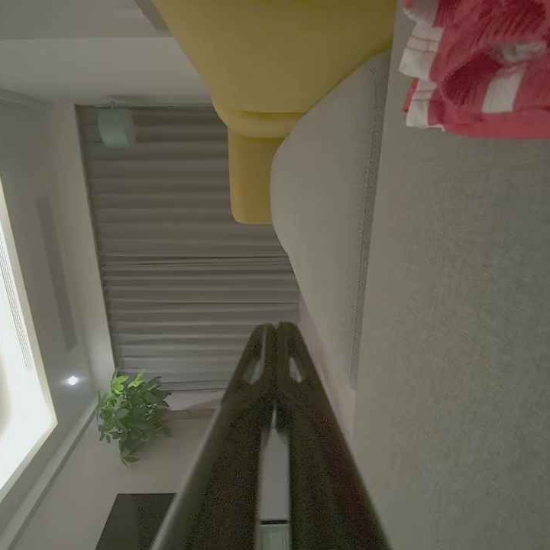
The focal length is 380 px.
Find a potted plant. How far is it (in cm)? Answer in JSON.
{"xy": [134, 406], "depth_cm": 341.6}
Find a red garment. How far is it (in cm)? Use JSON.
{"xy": [535, 67], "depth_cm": 12.6}
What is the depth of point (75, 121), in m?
3.280
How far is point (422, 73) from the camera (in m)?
0.189
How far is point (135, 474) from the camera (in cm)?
317.0
